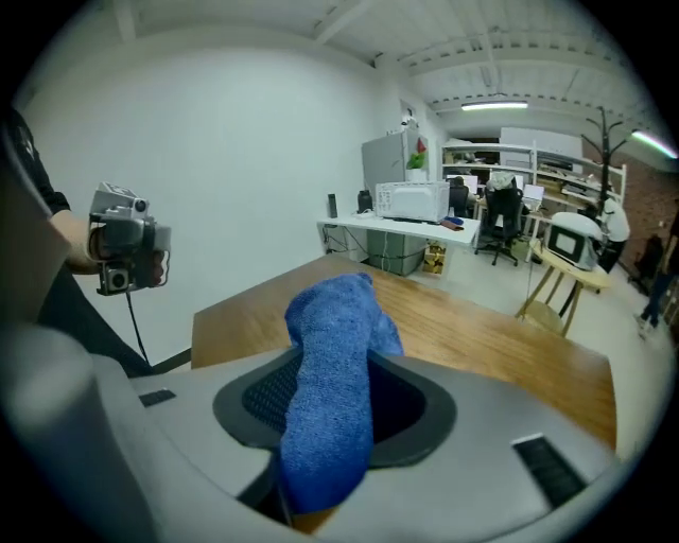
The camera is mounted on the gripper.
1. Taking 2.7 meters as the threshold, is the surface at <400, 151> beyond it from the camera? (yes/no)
no
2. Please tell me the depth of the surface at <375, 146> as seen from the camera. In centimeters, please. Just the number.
137.0
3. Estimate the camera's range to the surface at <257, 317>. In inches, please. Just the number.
16.0
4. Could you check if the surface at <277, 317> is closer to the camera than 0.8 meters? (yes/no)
yes
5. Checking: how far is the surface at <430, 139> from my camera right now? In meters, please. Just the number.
2.363
